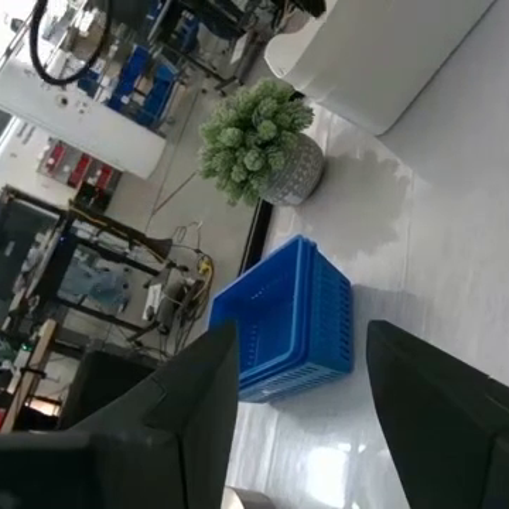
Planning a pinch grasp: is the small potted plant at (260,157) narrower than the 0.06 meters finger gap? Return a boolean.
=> false
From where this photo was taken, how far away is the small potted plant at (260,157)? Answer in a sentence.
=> The depth of the small potted plant at (260,157) is 49.2 centimeters.
